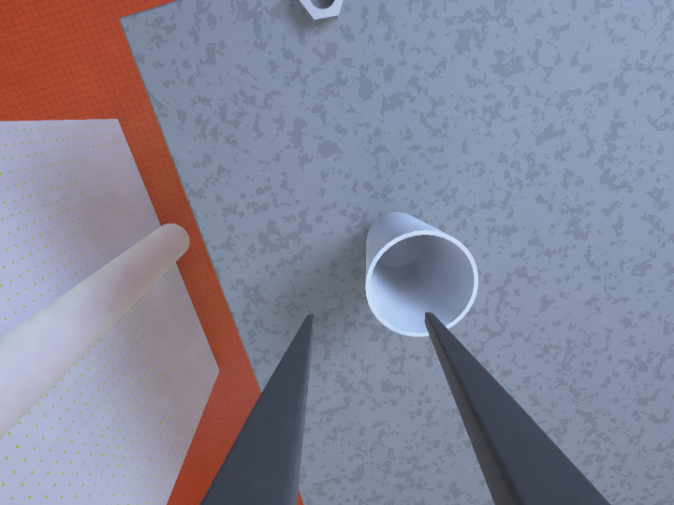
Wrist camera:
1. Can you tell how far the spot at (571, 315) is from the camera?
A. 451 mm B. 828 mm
A.
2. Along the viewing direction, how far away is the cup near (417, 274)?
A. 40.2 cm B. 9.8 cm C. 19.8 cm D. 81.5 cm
A.
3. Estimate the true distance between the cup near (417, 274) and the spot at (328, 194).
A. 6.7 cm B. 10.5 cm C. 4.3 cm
B.
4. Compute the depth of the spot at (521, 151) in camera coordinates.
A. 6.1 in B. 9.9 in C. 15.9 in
C.
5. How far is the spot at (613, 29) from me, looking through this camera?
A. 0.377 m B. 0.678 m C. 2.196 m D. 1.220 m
A.
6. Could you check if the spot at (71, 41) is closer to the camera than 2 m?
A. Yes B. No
A.
